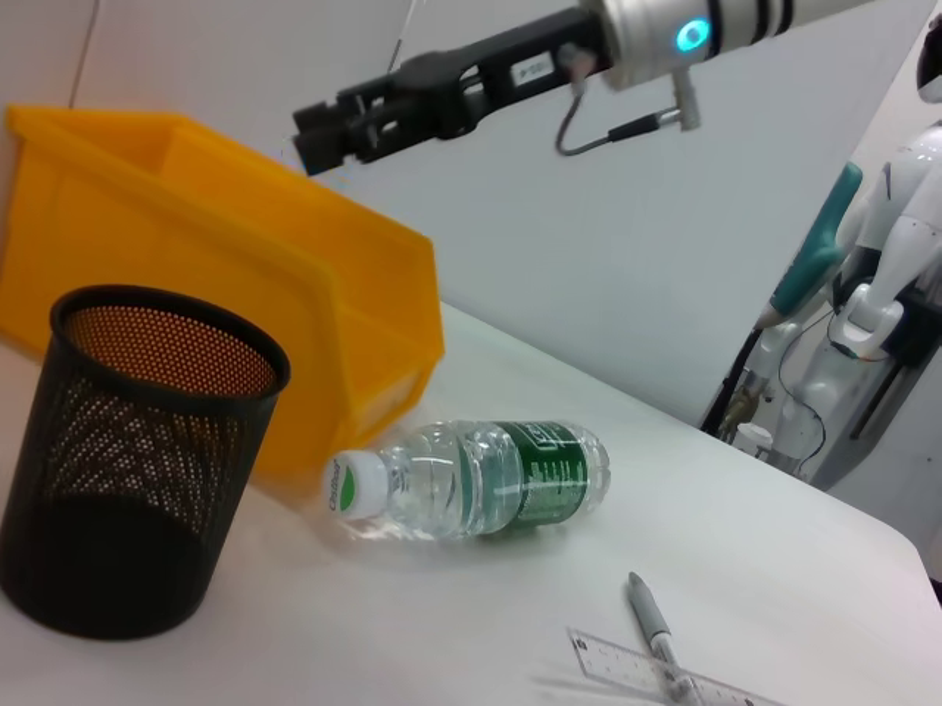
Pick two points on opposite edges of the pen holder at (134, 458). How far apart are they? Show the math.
Real span ~ 12.9 cm
Opposite edges: (101, 639), (181, 297)
Span in pixels = sqrt((181 - 101)**2 + (639 - 297)**2) = 351 px
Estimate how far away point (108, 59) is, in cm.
48.8
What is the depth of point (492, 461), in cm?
45.5
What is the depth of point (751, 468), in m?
0.76
